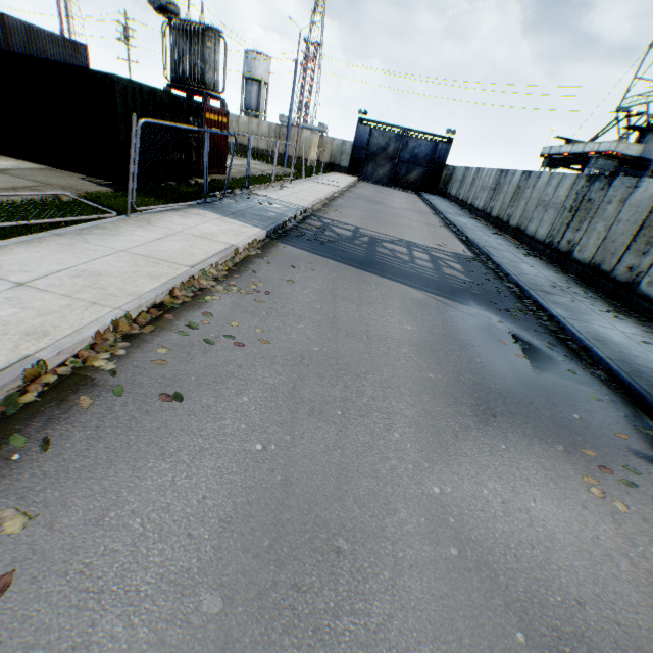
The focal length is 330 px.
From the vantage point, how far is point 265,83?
5062 centimetres

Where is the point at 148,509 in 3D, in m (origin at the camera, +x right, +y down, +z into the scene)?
(-1.31, 1.35, 2.41)

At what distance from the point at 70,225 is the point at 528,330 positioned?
10029mm

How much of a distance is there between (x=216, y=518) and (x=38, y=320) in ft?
10.5

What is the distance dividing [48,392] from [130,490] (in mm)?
1485

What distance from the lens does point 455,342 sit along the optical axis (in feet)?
19.2

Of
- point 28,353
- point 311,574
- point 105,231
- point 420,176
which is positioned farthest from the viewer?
point 420,176

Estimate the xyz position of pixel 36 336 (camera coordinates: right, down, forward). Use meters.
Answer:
(-3.13, 0.10, 3.52)

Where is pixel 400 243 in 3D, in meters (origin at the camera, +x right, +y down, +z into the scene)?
(2.79, -3.13, 12.30)

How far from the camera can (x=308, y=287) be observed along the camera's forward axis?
22.2 feet

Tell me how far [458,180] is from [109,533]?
128ft

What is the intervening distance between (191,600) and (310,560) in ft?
2.58

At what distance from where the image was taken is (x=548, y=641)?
2.18m

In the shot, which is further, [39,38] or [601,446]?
[39,38]

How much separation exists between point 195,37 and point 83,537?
2170 cm

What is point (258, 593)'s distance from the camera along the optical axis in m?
2.10

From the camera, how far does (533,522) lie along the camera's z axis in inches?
116

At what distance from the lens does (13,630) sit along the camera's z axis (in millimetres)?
1752

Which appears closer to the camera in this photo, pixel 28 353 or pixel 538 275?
pixel 28 353

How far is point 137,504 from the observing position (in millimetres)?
2424

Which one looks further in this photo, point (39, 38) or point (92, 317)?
point (39, 38)

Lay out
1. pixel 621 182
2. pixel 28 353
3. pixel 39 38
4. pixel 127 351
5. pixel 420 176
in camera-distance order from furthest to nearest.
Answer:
pixel 420 176 > pixel 39 38 > pixel 621 182 > pixel 127 351 > pixel 28 353

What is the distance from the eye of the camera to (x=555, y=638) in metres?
2.20
